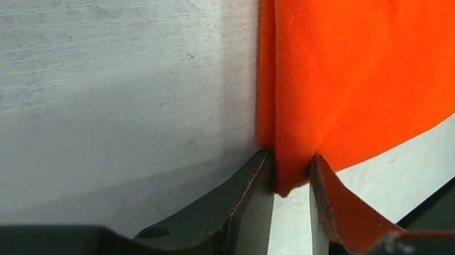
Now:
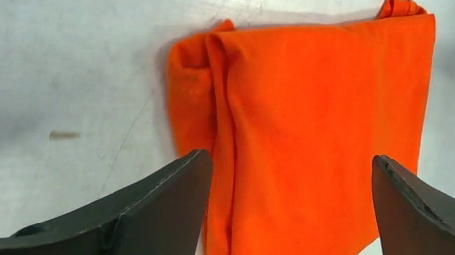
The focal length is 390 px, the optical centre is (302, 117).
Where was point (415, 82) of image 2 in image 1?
out of view
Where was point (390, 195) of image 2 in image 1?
on the gripper
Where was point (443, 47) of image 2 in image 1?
out of view
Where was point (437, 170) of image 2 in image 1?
out of view
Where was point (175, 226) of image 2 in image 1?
on the gripper
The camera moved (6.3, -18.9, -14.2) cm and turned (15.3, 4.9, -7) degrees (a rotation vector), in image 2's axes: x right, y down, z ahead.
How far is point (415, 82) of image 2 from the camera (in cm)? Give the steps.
In image 1: out of view, so can't triangulate
Depth ≈ 33.1 cm
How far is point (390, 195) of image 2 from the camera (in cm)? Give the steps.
In image 1: it moves with the camera, so can't triangulate
Depth ≈ 11.5 cm
